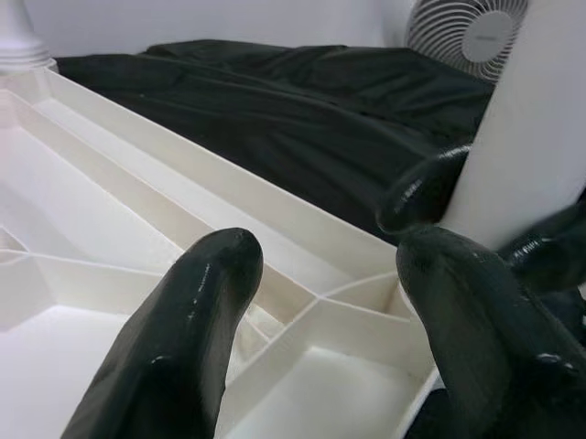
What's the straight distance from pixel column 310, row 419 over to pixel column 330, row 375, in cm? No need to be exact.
About 2 cm.

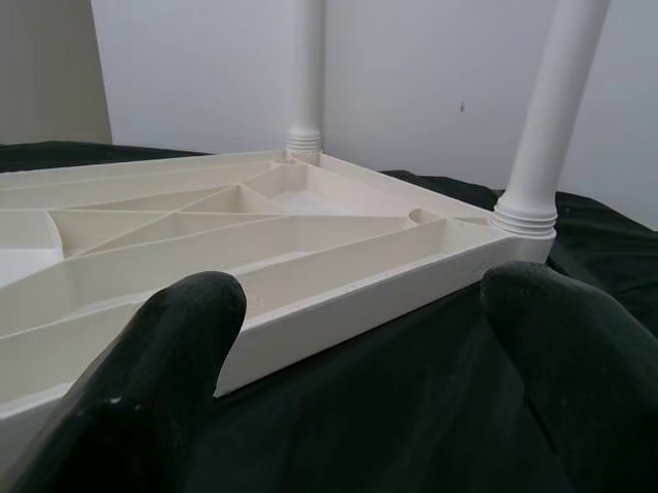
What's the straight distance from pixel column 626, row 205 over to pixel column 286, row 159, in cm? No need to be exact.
About 41 cm.

